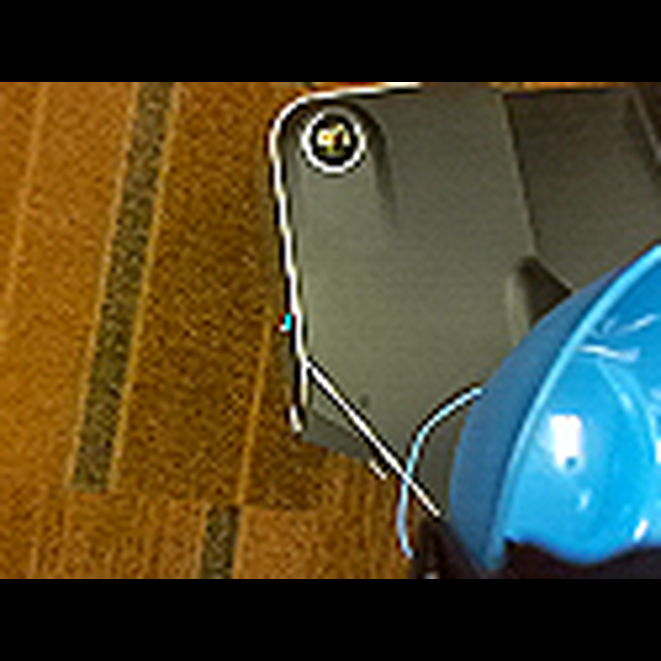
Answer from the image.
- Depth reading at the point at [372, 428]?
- roughly 39.9 centimeters
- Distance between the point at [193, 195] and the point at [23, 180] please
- roughly 22.9 centimeters
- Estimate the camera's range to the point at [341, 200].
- roughly 42.1 centimeters
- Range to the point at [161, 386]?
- roughly 71.0 centimeters
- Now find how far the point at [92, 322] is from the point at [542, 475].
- roughly 68.1 centimeters
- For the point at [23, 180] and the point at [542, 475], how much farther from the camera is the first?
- roughly 53.9 centimeters
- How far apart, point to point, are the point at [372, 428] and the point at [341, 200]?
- roughly 19.8 centimeters
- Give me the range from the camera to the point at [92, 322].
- roughly 70.8 centimeters
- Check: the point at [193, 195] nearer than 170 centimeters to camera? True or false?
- true
